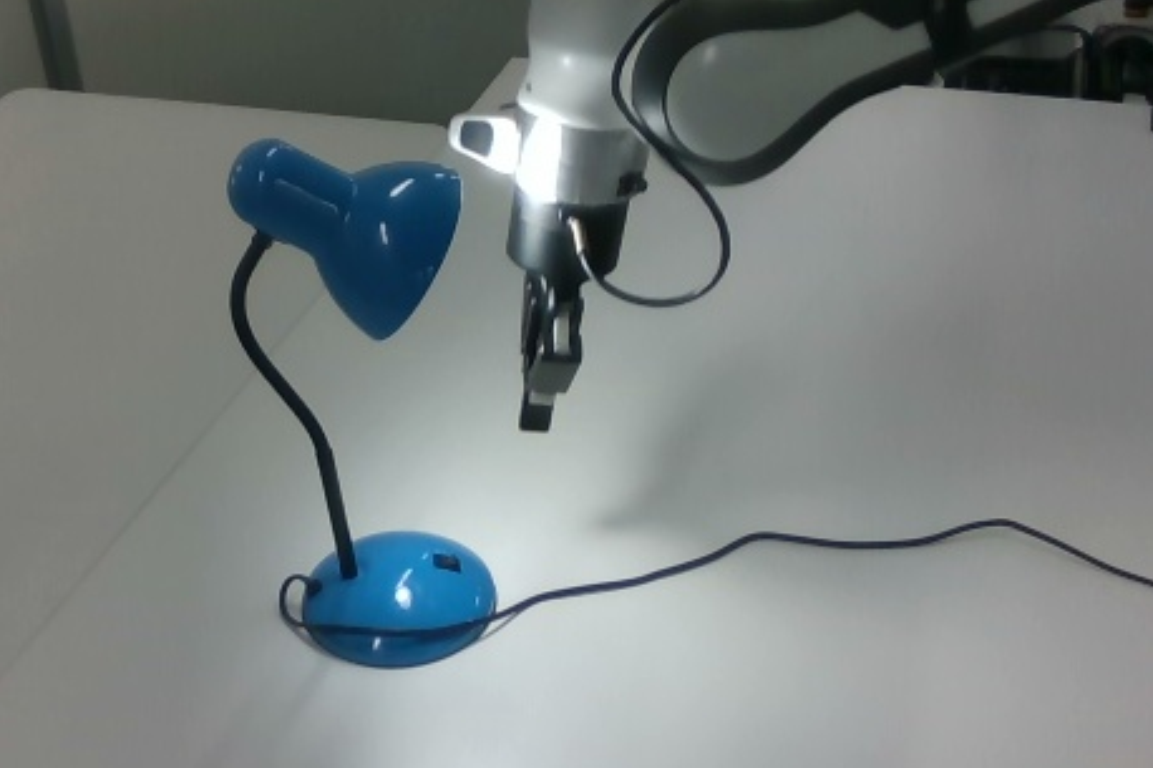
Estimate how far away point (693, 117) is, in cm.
81.0
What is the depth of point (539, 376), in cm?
100.5
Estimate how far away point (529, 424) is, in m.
1.060
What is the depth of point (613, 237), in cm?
97.4
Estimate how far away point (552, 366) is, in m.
0.990
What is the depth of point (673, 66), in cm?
80.9
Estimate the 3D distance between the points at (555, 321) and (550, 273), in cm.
3.2
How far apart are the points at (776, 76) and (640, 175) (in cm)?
16.9
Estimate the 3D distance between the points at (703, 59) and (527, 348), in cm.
27.3
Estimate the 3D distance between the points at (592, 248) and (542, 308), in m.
0.056
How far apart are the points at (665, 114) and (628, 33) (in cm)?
9.5
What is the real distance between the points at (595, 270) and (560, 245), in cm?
3.1
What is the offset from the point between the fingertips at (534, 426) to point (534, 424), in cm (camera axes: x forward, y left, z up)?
-1.7, 0.1, 0.1
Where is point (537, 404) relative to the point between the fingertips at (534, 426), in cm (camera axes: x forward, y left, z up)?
-2.5, 0.0, 1.5
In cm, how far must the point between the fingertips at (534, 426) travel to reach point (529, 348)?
7.2
